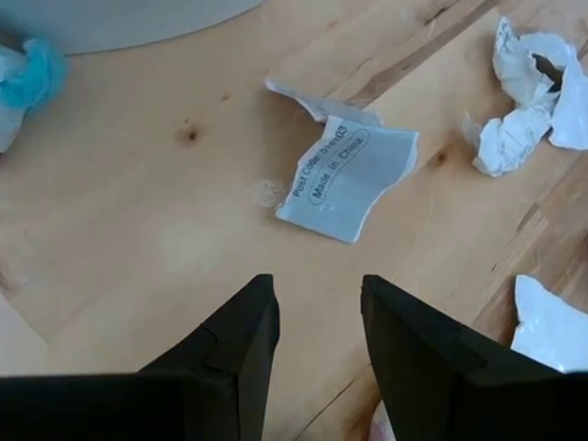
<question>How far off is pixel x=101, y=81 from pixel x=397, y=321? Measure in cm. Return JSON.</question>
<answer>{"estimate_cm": 15.6}</answer>
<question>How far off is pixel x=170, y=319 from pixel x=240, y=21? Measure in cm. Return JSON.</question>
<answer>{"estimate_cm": 14.4}</answer>
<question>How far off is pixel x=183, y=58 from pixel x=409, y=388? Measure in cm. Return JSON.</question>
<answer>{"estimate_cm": 16.6}</answer>
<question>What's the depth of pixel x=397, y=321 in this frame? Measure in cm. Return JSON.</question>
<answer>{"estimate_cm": 8.0}</answer>
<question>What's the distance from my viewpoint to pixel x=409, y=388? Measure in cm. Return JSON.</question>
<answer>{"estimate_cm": 7.5}</answer>
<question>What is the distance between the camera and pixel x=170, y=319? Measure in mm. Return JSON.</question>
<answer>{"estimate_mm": 167}</answer>
